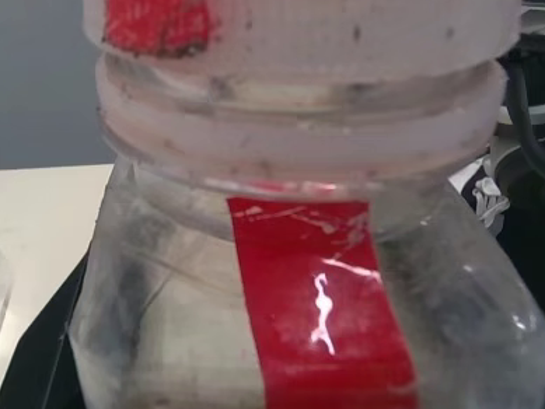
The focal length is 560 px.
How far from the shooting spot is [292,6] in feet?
0.19

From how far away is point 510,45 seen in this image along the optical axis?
6.6cm

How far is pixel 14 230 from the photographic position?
471mm

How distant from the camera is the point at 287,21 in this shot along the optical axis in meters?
0.06

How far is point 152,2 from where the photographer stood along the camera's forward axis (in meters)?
0.06

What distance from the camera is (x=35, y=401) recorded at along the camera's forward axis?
0.194 ft
